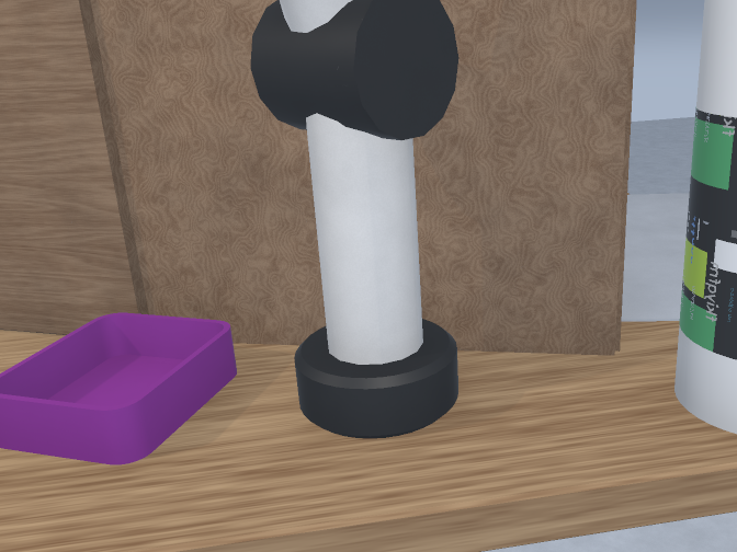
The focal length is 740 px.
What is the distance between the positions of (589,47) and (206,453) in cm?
29.3

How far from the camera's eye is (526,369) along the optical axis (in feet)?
1.447

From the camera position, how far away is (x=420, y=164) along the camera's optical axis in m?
0.437

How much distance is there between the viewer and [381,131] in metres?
0.333

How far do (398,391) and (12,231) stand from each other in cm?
31.1

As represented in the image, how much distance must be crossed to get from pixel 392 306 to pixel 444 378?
48 mm

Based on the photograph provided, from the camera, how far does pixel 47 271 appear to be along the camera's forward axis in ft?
1.720

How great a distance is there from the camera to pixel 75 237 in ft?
1.661

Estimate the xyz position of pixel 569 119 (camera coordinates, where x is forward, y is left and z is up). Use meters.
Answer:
(0.408, -0.112, 0.087)

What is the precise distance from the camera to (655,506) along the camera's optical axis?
1.112 feet

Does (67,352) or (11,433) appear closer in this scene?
(11,433)

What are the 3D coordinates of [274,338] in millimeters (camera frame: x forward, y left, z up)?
(502, 62, -42)

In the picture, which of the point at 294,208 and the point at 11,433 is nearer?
the point at 11,433

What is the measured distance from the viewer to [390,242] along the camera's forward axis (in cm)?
36.6

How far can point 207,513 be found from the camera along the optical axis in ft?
1.107

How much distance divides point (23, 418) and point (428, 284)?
0.769ft

